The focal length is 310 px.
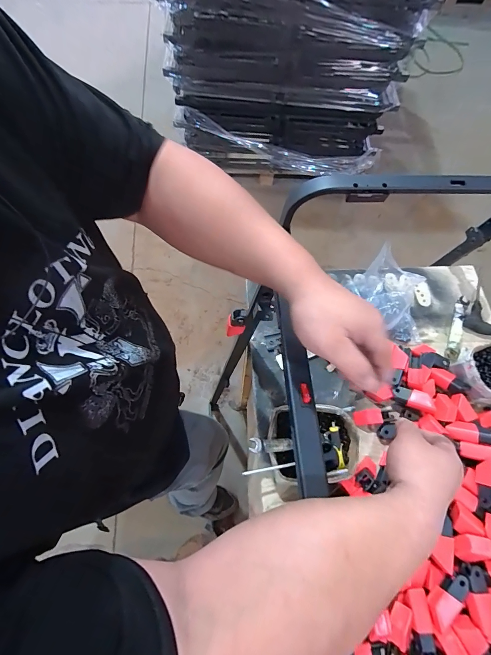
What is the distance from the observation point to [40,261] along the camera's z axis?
231 mm

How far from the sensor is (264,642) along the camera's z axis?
0.20m

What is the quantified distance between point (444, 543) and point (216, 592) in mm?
504

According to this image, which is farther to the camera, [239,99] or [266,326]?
[239,99]

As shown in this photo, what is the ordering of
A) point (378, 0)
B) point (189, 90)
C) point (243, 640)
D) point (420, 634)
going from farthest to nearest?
point (189, 90)
point (378, 0)
point (420, 634)
point (243, 640)

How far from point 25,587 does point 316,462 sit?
0.26 metres

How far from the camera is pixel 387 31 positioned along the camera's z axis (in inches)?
50.17

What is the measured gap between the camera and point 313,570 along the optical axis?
0.747 feet

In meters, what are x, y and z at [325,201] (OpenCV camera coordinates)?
(0.545, -0.857, 2.112)

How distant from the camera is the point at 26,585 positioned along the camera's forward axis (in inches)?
6.81

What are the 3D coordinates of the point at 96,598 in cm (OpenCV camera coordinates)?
(-8.8, 16.0, 18.4)

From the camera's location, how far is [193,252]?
0.38m

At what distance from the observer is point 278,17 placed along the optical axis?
1.25 m

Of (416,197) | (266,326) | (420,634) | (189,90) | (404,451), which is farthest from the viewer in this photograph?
(416,197)

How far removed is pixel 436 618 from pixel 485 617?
77mm

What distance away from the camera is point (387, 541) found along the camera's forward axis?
269 millimetres

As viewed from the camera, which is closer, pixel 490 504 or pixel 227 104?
pixel 490 504

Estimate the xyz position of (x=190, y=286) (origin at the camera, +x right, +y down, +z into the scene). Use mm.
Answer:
(-298, -220, 1685)

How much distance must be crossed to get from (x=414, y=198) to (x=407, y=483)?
2.35 m

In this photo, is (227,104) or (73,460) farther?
(227,104)

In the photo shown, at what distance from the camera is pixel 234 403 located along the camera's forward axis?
144.6cm

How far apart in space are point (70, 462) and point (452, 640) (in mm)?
660

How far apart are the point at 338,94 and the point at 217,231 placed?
163.5 cm
